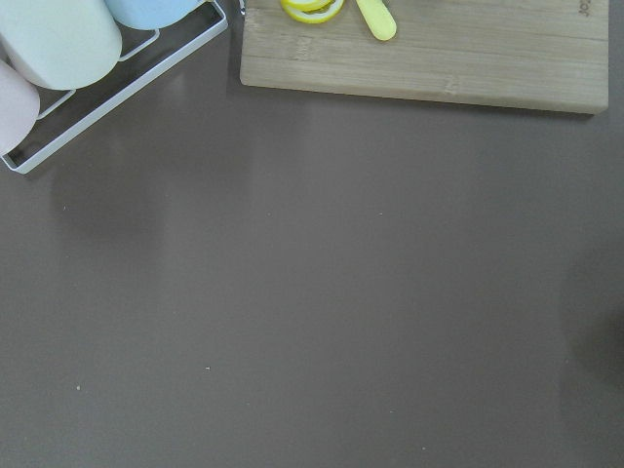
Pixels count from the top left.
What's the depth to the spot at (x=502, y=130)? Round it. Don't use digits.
Forty-one centimetres.
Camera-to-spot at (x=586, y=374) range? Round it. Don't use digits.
Forty centimetres.
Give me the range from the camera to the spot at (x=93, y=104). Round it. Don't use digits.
Forty centimetres.
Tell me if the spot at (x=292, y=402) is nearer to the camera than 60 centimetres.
Yes.
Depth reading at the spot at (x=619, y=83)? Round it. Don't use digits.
Forty-two centimetres.
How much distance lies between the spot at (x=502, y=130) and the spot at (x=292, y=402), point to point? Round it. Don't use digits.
Thirty-one centimetres.
